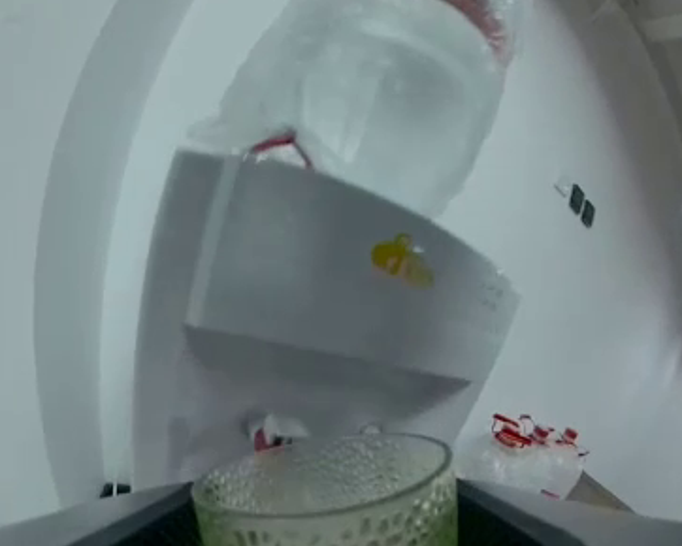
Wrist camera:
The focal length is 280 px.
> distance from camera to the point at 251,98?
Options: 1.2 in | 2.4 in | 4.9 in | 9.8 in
9.8 in
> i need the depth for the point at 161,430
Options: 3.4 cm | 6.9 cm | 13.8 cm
13.8 cm
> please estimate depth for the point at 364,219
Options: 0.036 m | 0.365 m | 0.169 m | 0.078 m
0.169 m
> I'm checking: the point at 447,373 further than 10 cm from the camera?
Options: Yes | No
Yes
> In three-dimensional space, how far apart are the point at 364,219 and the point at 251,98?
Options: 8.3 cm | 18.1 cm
18.1 cm
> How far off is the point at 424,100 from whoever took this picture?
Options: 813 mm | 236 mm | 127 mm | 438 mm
236 mm
